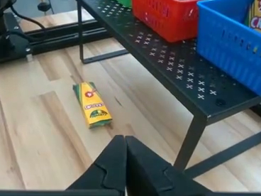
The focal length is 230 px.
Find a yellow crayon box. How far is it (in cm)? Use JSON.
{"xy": [92, 106], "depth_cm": 37.2}
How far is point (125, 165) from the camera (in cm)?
7.5
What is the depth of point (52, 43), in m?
0.508
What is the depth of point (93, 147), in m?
0.334
